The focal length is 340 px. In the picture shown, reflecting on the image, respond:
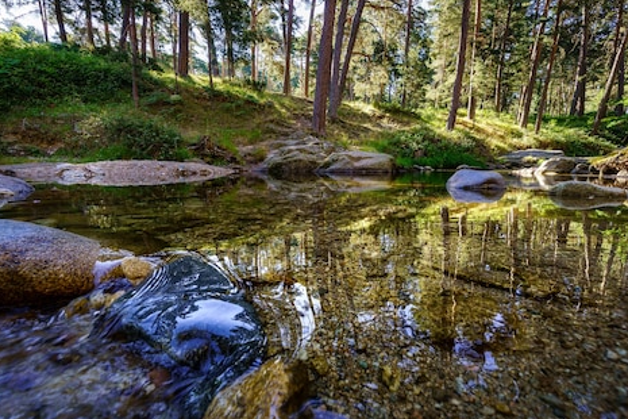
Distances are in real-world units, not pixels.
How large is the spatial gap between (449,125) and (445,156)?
3.71 meters

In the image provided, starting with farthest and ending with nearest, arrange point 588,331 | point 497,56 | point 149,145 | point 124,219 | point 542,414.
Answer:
point 497,56
point 149,145
point 124,219
point 588,331
point 542,414

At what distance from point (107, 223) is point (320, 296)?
124 inches

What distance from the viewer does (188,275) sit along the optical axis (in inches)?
90.8

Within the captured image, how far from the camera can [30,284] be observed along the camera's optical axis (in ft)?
7.15

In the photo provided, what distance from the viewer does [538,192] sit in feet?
22.9

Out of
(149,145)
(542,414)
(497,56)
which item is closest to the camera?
(542,414)

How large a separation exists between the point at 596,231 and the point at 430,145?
11.1m

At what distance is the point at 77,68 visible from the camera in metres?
14.5

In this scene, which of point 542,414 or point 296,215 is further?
point 296,215

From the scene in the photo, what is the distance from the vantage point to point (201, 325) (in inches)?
67.3

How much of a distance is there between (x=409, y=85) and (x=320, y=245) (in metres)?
22.8

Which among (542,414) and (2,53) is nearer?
(542,414)

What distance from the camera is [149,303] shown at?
1.96 meters

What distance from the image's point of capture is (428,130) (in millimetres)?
15221

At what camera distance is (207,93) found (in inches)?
631

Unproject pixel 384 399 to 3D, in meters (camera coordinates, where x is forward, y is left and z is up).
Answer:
(1.29, -0.26, -0.70)

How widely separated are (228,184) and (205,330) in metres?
6.56

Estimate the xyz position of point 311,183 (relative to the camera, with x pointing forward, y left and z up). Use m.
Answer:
(8.63, 0.08, 0.68)

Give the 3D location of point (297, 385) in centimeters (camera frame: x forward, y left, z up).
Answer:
(130, 6, -66)

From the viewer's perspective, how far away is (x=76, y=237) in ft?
9.28

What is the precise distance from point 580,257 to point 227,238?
3122 millimetres

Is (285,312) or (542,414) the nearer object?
(542,414)
